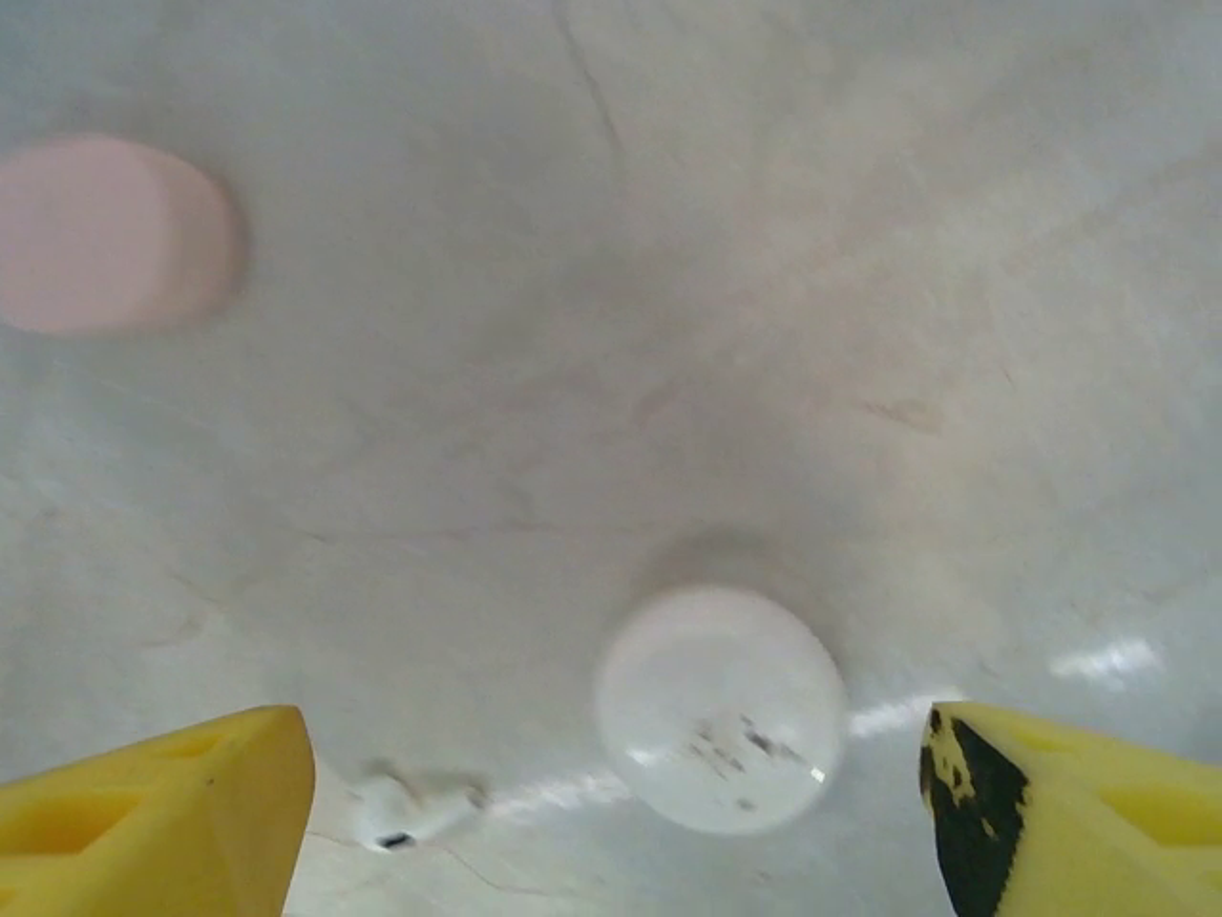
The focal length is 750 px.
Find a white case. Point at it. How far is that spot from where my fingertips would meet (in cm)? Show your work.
Where the fingertips would meet: pixel (614, 744), depth ≈ 9.3 cm
White case: pixel (720, 707), depth ≈ 14.1 cm
Ahead = object depth − fingertip depth = 14.1 − 9.3 = 4.8 cm
Right of the fingertips ≈ 2.1 cm
Down from the fingertips ≈ 1.1 cm
Total distance = √(ahead² + right² + down²) = √(4.8² + 2.1² + 1.1²) = 5.4 cm
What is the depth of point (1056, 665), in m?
0.142
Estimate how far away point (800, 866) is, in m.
0.162
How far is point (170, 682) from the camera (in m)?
0.205
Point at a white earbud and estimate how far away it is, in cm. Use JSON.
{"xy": [411, 807], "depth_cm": 18.8}
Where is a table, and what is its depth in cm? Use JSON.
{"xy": [764, 287], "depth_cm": 14.7}
